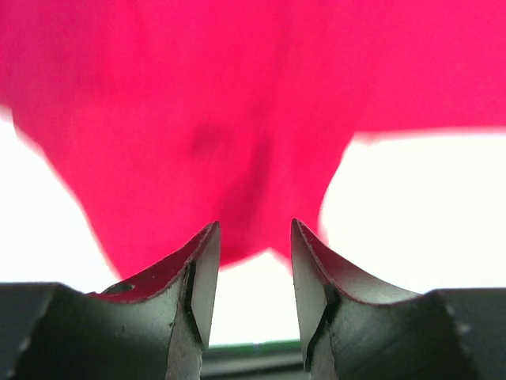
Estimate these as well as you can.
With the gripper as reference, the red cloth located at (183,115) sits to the left.
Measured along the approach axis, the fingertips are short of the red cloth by 3 inches.
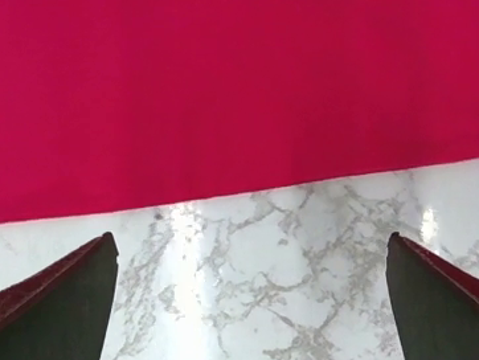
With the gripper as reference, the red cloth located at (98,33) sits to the left.
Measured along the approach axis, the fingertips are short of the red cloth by 6 inches.
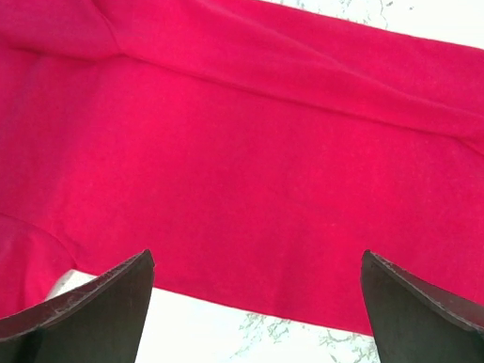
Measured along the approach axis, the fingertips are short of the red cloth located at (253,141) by 9 inches.
